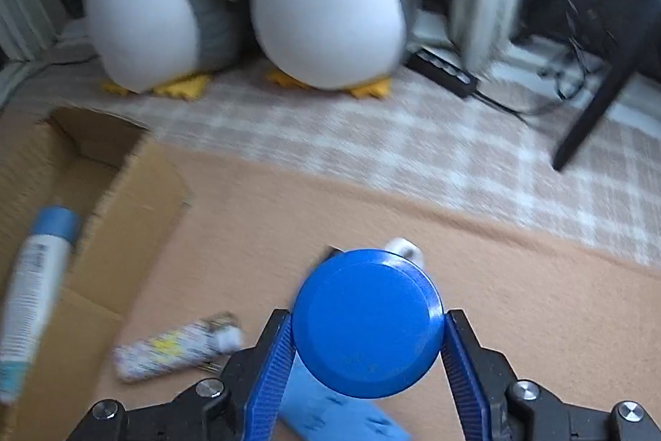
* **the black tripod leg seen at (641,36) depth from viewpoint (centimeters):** 15.8
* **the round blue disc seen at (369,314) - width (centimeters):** 4.6
